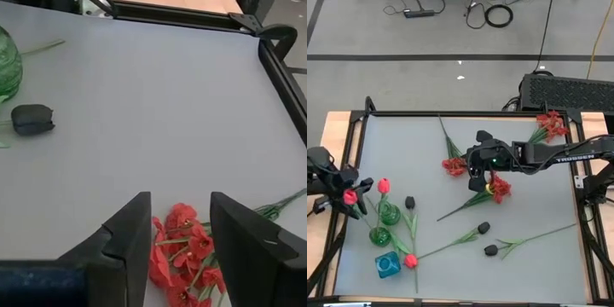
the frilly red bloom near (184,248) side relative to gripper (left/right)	Right
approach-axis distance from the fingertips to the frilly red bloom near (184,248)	0.12 m
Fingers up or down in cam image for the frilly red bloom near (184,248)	Down
